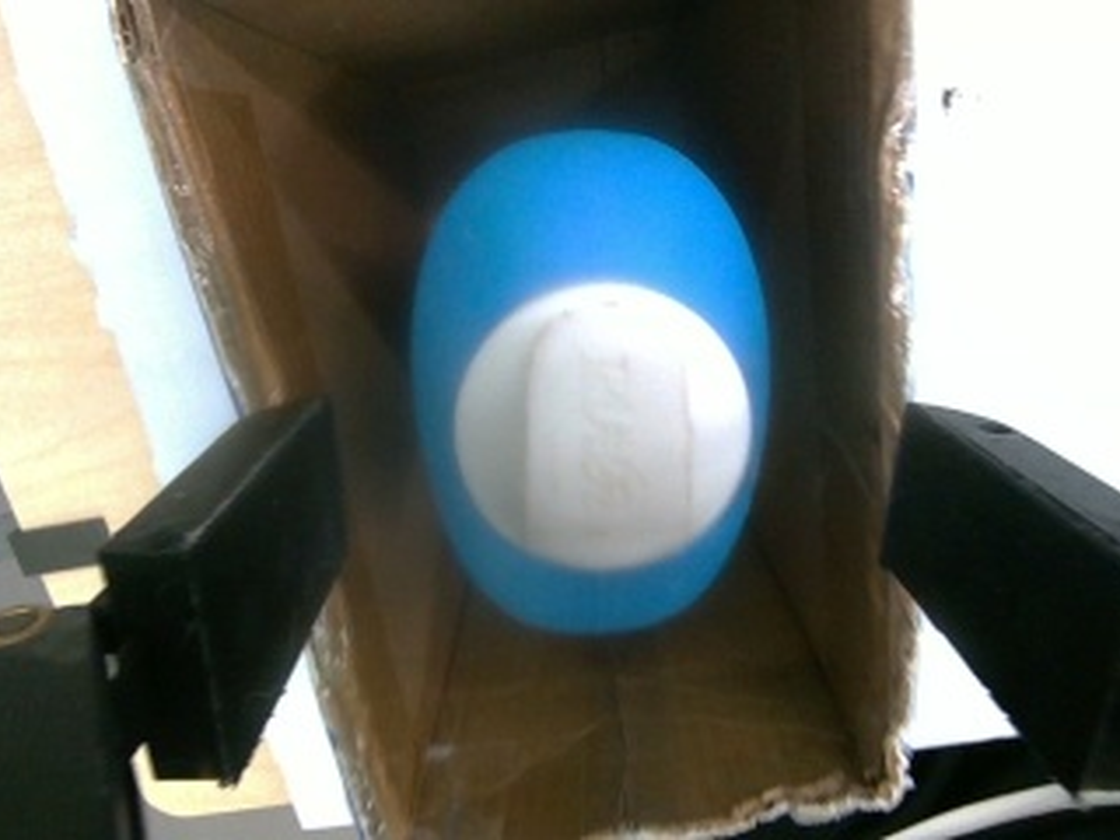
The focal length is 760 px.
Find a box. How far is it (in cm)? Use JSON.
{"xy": [705, 726], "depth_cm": 15.1}
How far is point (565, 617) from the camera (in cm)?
12.3
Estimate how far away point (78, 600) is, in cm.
34.0
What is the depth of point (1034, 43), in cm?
24.2
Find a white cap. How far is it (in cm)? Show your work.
Location: (603, 400)
Opposite edges: (603, 285), (603, 568)
Size in the image = 568 - 285 = 283 px
Actual size ≈ 4.2 cm
Distance = focal length × actual size / size in the image = 760 × 4.2 / 283 = 11.3 cm
